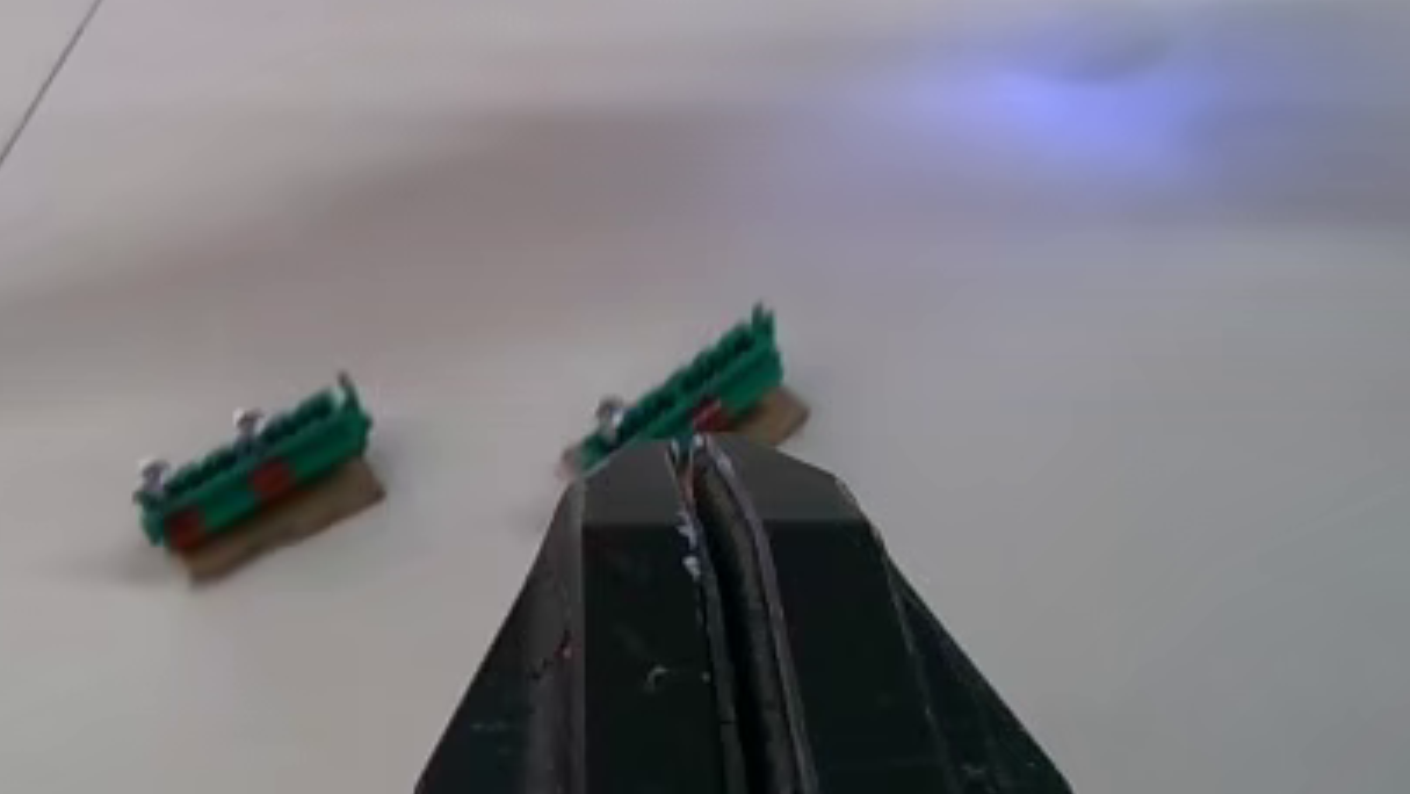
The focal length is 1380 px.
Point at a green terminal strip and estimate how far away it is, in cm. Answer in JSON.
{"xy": [186, 503], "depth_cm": 26.4}
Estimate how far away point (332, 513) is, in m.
0.278
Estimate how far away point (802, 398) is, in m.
0.284
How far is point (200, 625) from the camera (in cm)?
26.8
